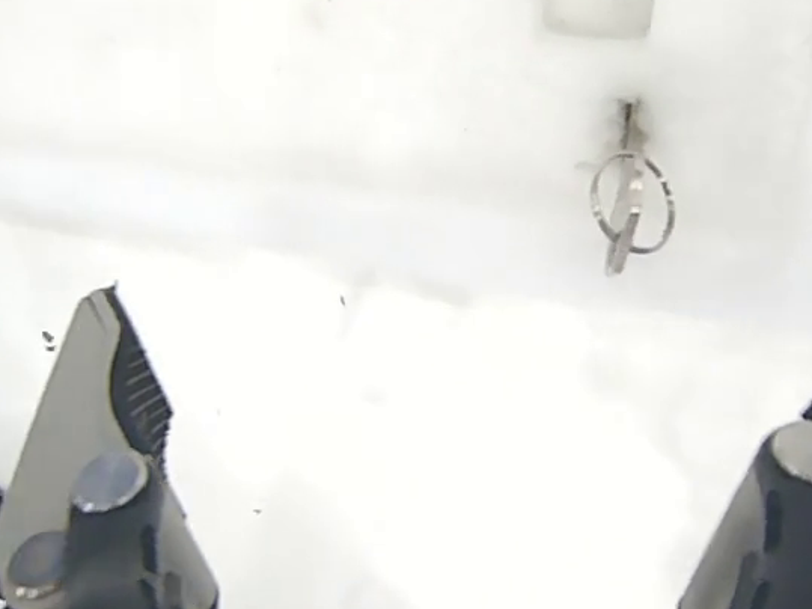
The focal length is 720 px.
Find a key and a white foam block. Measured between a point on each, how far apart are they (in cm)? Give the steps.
Key: pixel (628, 202), depth ≈ 15.2 cm
White foam block: pixel (389, 131), depth ≈ 16.6 cm
Gap across the image ≈ 5.5 cm
Depth gap = 16.6 - 15.2 = 1.4 cm
Distance = sqrt(gap across the image^2 + depth gap^2) = sqrt(5.5^2 + 1.4^2) = 5.7 cm
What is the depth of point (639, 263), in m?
0.197
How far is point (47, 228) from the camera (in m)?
0.253
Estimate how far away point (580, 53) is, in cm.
14.9
